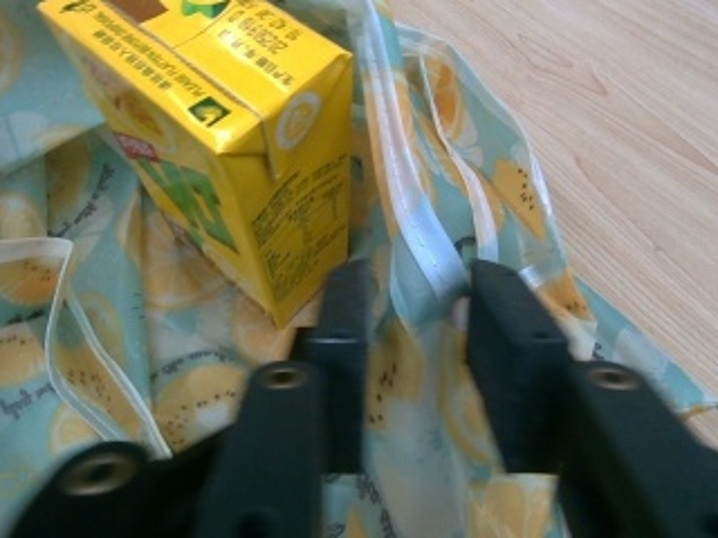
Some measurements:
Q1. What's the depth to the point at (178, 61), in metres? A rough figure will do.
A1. 0.11 m

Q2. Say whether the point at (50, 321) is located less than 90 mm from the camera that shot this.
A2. Nope

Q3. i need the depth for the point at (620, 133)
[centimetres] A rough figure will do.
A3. 24 cm

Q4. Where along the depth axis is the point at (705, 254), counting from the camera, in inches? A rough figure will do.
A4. 8 in

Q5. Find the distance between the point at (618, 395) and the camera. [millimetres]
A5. 62 mm

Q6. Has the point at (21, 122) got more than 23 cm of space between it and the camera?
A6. Nope

